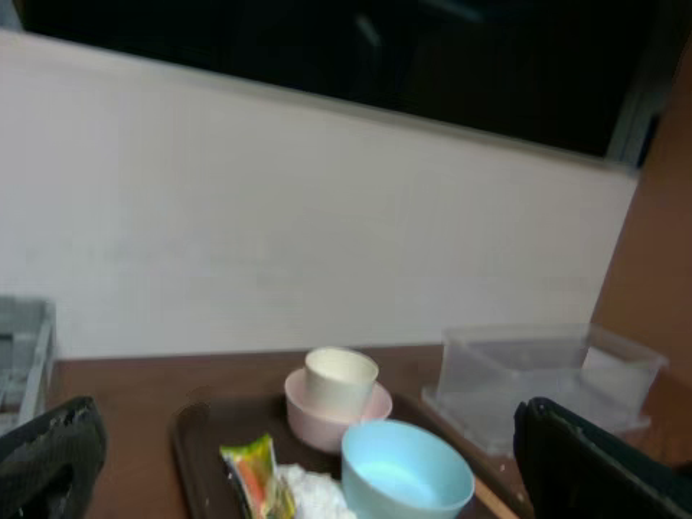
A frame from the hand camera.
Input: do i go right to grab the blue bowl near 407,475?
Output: yes
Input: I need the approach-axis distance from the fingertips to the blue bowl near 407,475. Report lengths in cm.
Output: approx. 24.8 cm
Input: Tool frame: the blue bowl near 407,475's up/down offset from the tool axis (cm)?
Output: down 31.9 cm
